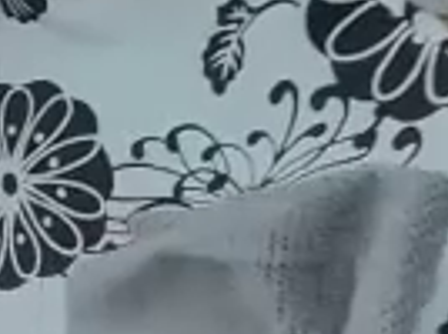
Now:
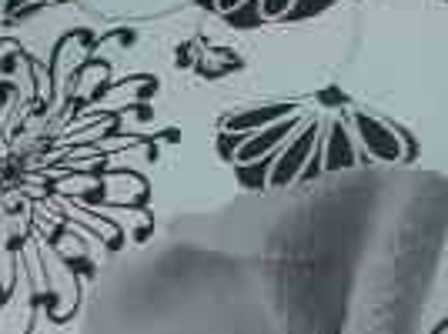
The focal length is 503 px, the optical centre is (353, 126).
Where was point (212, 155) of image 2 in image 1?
out of view
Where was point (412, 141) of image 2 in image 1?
out of view
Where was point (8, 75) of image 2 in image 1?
out of view
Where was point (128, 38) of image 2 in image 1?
out of view
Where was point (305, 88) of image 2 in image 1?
out of view
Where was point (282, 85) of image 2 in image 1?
out of view
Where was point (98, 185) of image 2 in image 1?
out of view
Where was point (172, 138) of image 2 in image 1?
out of view
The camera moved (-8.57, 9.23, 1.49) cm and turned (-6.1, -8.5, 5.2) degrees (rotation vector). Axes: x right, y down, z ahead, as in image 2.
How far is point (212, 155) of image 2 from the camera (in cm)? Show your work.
Match in image 1: out of view, so can't triangulate
Depth ≈ 17.2 cm
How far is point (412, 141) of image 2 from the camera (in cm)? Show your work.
Match in image 1: out of view, so can't triangulate
Depth ≈ 14.3 cm
